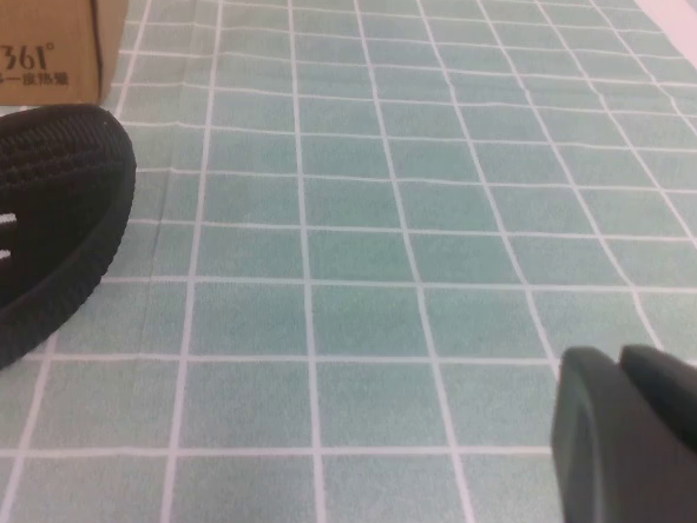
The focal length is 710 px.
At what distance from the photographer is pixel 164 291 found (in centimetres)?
29.9

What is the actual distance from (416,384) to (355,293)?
5.2 cm

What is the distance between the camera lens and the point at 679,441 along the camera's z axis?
8.3 cm

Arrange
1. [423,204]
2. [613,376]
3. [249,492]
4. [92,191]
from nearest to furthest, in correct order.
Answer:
[613,376] → [249,492] → [92,191] → [423,204]

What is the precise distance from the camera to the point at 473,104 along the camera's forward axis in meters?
0.436

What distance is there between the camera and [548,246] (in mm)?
345

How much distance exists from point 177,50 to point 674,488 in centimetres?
42.7

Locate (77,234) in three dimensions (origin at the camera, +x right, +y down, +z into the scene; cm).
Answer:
(-10.5, -1.0, 27.9)

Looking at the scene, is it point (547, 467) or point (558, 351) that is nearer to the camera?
point (547, 467)

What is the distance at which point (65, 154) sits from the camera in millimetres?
303

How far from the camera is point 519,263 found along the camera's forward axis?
33.5cm

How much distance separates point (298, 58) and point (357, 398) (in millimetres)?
261

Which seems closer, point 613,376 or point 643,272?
point 613,376

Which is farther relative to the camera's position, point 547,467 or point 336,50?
point 336,50

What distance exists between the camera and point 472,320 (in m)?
0.305

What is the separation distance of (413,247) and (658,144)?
18.5 cm

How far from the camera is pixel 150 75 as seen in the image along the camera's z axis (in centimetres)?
42.1

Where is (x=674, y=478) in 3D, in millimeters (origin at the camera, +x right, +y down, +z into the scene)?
(33, 22, 73)

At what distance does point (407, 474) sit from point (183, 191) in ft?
0.586

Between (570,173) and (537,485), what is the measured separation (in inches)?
7.78

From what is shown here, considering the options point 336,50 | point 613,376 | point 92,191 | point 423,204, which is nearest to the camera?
point 613,376

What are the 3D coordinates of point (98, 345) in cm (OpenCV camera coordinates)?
(-9.6, 3.2, 27.6)

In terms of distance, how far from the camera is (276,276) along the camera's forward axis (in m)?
0.312
